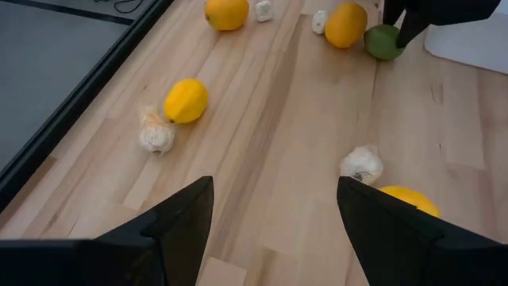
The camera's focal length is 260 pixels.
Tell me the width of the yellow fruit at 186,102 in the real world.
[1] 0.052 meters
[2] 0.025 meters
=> 1
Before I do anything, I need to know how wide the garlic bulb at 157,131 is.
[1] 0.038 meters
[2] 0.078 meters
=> 1
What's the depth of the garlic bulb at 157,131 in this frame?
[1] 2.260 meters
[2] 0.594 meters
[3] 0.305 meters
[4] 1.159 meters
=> 3
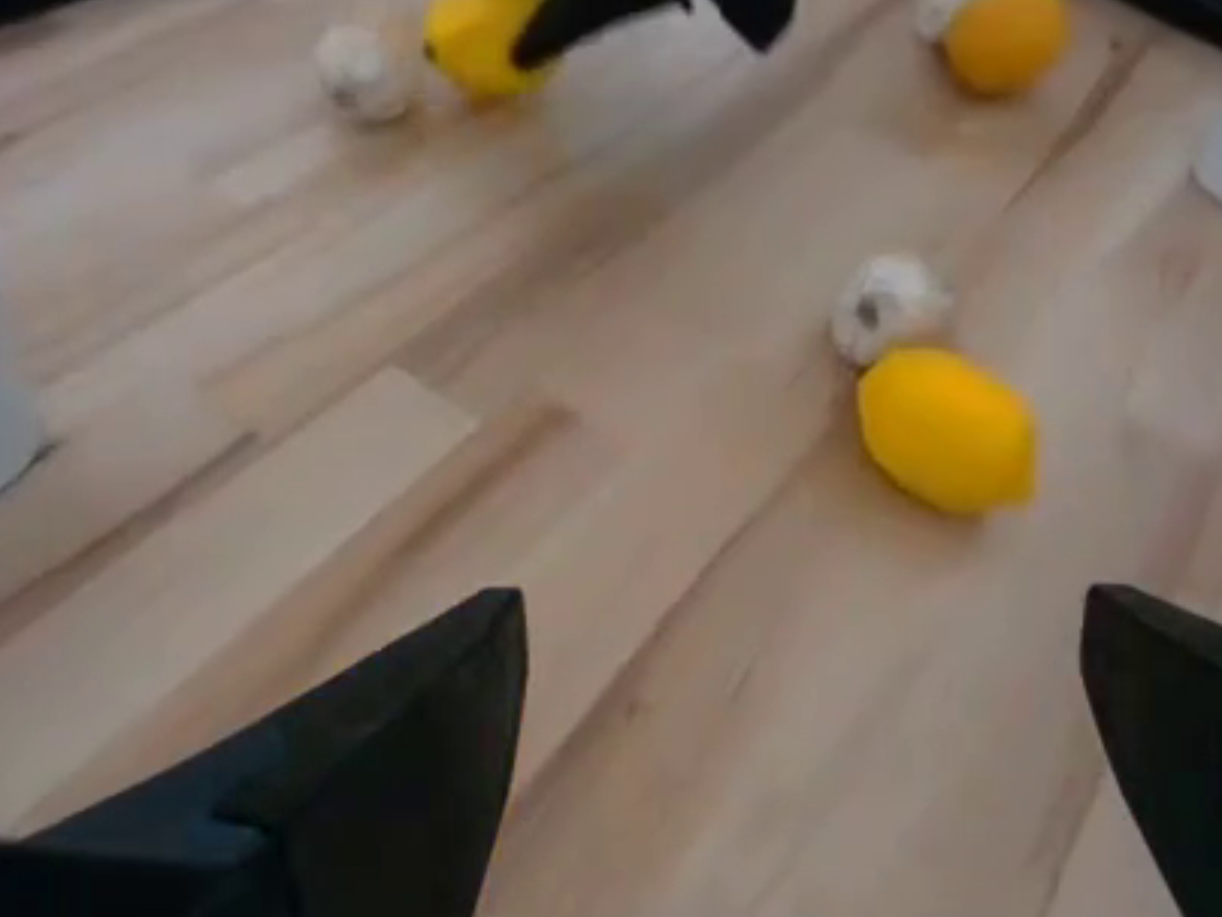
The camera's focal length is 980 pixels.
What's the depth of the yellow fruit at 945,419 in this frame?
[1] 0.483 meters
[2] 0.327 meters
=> 2
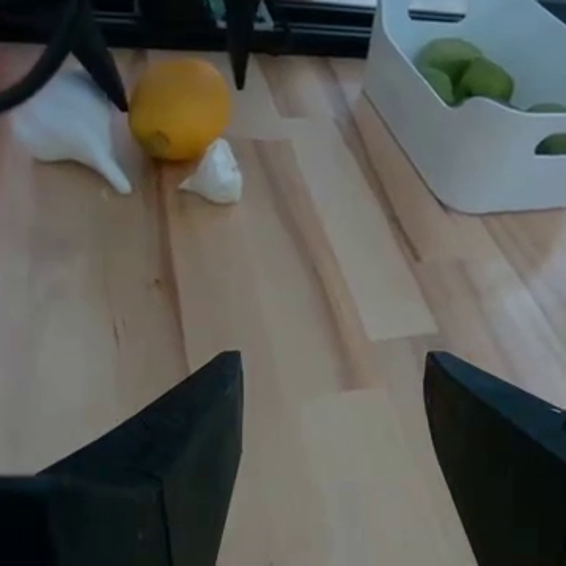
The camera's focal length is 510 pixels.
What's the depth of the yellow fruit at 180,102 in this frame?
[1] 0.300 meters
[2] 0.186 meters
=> 1
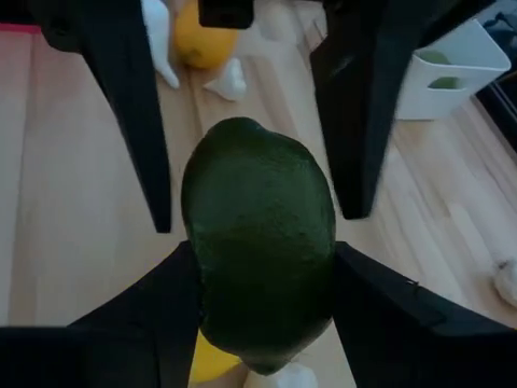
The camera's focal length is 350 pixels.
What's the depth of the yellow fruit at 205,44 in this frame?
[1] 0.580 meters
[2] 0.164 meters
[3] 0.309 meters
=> 3
